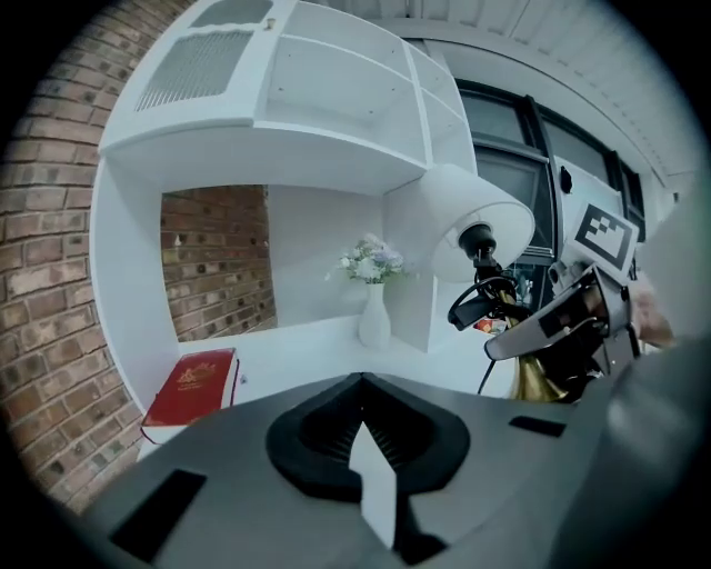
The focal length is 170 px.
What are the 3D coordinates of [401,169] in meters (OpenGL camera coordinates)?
(0.105, 0.291, -0.358)

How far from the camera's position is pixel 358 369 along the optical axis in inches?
15.85

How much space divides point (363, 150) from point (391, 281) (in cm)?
39.2

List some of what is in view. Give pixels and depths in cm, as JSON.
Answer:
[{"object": "shade", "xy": [459, 198], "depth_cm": 15.7}]

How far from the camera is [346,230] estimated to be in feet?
2.665

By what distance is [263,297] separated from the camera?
0.872 meters

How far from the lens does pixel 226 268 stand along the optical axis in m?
0.614

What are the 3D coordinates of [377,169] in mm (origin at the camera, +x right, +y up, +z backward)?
(45, 291, -363)

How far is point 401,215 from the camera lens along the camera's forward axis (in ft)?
1.579

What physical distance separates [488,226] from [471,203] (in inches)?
2.81

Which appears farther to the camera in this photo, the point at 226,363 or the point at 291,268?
the point at 291,268

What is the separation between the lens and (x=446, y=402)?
62mm

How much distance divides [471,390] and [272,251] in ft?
3.499

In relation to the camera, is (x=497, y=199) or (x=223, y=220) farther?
(x=223, y=220)

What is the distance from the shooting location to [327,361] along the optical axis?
433mm

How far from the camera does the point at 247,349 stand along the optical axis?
0.417 meters

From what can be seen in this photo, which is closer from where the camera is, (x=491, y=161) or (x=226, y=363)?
(x=226, y=363)

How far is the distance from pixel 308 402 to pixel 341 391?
0.81 inches
